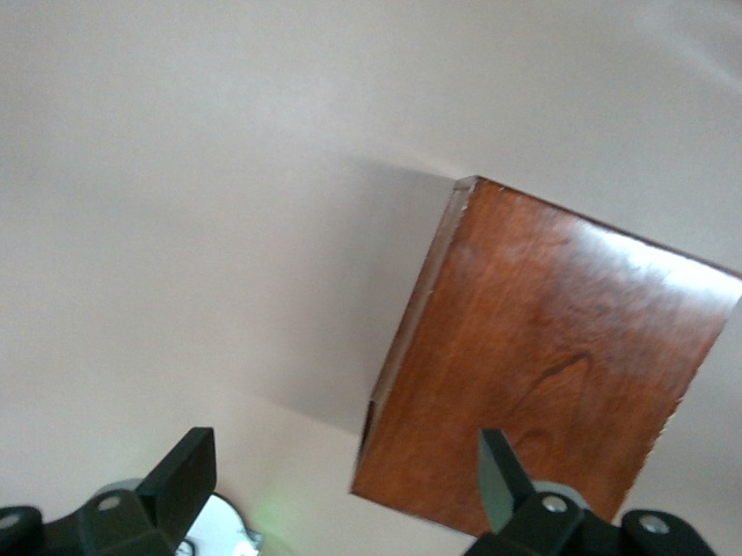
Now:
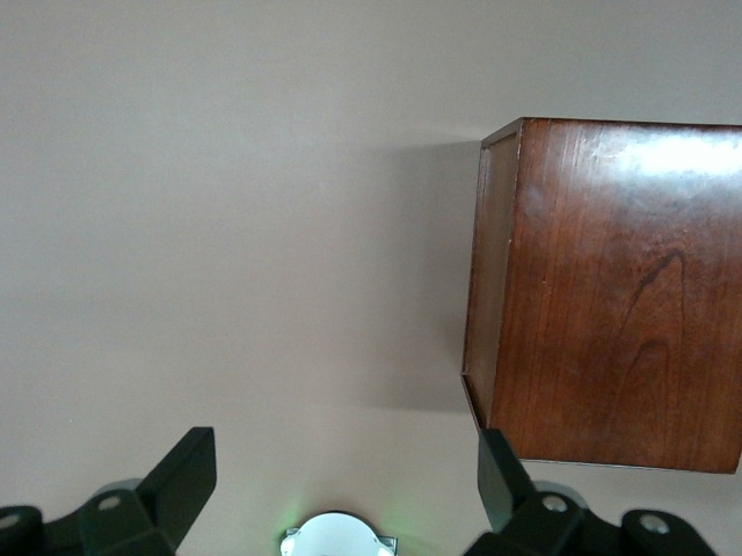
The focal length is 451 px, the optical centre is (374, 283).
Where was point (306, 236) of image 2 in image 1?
[259, 218]
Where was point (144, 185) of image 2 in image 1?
[113, 116]
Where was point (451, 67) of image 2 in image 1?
[449, 99]
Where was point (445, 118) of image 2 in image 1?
[428, 147]
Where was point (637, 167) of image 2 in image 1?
[573, 260]
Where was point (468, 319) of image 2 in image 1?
[392, 348]
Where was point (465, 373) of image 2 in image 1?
[372, 399]
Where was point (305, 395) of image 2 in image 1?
[213, 371]
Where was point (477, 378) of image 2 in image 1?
[378, 408]
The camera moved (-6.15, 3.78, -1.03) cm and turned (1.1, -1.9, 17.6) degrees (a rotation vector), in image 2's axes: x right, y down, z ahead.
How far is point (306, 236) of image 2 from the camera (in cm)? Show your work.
In image 1: (259, 218)
Lens distortion: small
Corrected for the turn = (259, 218) rotated by (-1.1, 1.9, -17.6) degrees = (262, 262)
Disparity in x = 262 - 306 = -44 px
Pixels from centre = 262 - 374 = -112 px
Depth = (focal length * move right - pixels from centre * move ahead) / disparity = (451 * (-6.15) - (-112) * (-1.03)) / (-44) = (-2773.65 - 115.36) / (-44) = -2889.01 / (-44) = 65.7 cm
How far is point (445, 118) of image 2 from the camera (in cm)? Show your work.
In image 1: (428, 147)
Lens distortion: small
Corrected for the turn = (428, 147) rotated by (-1.1, 1.9, -17.6) degrees = (400, 144)
Disparity in x = 400 - 445 = -45 px
Pixels from centre = 400 - 374 = 26 px
Depth = (focal length * move right - pixels from centre * move ahead) / disparity = (451 * (-6.15) - 26 * (-1.03)) / (-45) = (-2773.65 - (-26.78)) / (-45) = -2746.87 / (-45) = 61.0 cm
